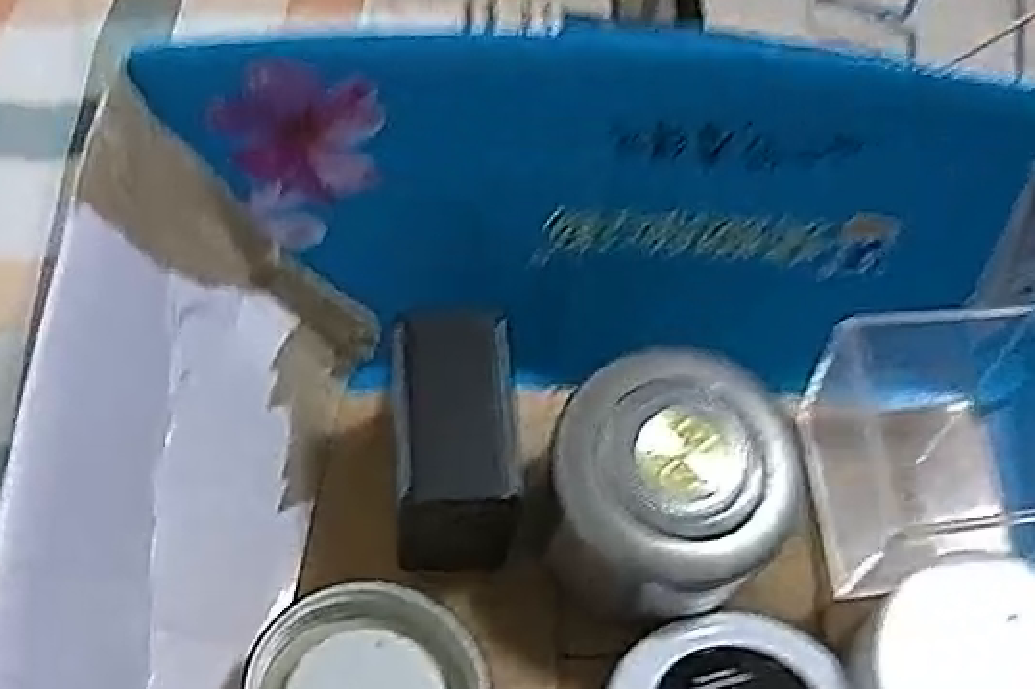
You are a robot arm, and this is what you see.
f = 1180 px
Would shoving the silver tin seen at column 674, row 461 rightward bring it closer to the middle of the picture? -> No.
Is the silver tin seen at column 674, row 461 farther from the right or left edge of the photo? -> Left.
